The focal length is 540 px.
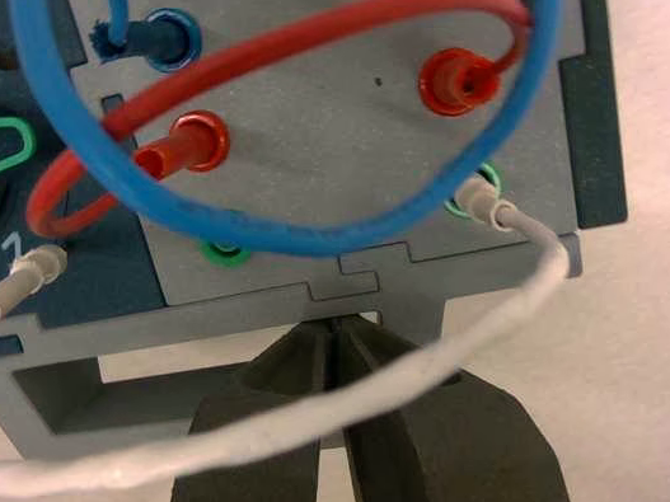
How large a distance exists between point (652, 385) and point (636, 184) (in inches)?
3.32

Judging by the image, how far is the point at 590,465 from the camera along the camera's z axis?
0.24 meters

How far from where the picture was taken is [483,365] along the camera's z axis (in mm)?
232

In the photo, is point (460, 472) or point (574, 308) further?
point (574, 308)

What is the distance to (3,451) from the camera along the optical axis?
271 mm

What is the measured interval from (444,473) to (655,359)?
0.618 ft

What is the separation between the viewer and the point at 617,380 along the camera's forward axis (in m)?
0.23

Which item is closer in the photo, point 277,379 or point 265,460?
point 265,460

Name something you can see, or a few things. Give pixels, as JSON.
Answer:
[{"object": "grey handle", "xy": [143, 384]}]

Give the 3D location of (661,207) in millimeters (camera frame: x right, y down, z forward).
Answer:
(119, -16, 204)

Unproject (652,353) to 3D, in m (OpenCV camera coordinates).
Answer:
(0.125, 0.041, 0.223)

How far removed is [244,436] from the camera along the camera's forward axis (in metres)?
0.07

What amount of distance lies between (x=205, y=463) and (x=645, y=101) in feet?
0.63

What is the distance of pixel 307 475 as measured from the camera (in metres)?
0.07

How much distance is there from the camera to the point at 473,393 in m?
0.09

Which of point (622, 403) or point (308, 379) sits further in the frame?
point (622, 403)

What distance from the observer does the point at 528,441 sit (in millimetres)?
76
